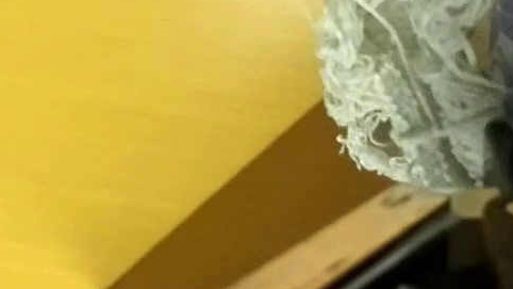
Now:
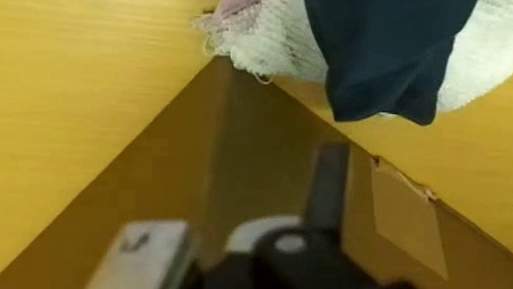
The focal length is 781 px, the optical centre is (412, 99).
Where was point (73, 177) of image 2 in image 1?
[284, 121]
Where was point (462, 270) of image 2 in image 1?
out of view
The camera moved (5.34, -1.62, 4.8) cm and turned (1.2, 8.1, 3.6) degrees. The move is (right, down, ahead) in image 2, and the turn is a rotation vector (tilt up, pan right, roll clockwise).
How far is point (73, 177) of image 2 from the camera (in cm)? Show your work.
Same point in image 1: (284, 121)
Lens distortion: small
Corrected for the turn = (284, 121) rotated by (-1.2, -8.1, -3.6) degrees = (169, 150)
Shift in x = 169 − 73 = 96 px
Pixels from centre = 169 − 412 = -243 px
Depth = (focal length × move right − pixels from centre × move ahead) / shift = (781 × 5.34 − (-243) × 4.8) / 96 = (4170.54 − (-1166.4)) / 96 = 5336.94 / 96 = 55.6 cm
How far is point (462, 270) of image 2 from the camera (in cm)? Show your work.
Same point in image 1: out of view, so can't triangulate
Depth ≈ 54.7 cm
